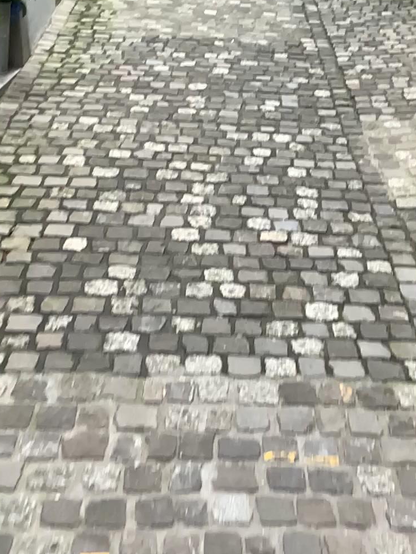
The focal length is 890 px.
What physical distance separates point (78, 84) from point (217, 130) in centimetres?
97

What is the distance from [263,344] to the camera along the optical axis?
8.54 feet

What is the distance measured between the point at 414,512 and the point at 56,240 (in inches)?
65.2

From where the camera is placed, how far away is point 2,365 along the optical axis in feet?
8.07

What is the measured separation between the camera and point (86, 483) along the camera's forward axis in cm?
204

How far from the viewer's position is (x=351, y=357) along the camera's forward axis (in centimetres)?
256

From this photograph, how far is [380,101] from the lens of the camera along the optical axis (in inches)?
181

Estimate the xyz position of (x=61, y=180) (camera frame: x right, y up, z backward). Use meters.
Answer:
(-0.58, 0.38, -3.60)

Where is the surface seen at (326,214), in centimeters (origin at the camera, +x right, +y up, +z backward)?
(46, 24, -341)

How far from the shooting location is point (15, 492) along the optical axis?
2008 mm

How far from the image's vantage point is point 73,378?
95.3 inches

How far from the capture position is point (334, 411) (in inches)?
91.4

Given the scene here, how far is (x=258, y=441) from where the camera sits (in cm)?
220

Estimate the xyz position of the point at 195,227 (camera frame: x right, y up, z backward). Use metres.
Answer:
(-0.04, 0.18, -3.29)
